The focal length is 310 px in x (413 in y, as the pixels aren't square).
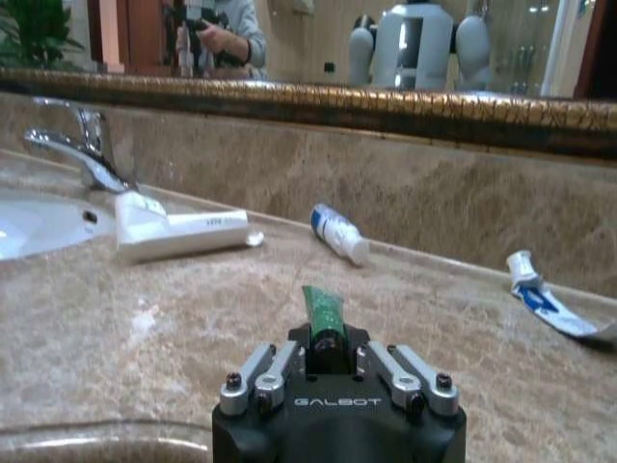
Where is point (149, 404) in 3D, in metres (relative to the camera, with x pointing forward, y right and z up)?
(0.192, -0.099, -0.077)

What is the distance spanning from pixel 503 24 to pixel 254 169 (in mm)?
2591

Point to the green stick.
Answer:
[322, 311]

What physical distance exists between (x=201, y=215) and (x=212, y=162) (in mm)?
253

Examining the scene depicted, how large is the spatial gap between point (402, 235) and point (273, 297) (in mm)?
254

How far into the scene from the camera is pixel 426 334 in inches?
11.44

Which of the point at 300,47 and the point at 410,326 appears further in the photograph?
the point at 300,47

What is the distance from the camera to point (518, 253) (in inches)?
16.77

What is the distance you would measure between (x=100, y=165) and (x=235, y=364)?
55.2 cm

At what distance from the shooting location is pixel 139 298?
0.296 metres

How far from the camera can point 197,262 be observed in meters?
0.376

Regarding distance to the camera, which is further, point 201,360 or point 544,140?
point 544,140

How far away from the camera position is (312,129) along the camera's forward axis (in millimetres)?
528

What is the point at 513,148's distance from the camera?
1.373 feet

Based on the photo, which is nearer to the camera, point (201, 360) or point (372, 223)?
point (201, 360)

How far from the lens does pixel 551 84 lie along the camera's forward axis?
1.708 metres

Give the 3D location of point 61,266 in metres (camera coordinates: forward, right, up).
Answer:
(0.339, -0.272, -0.023)

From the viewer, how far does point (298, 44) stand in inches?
118.75
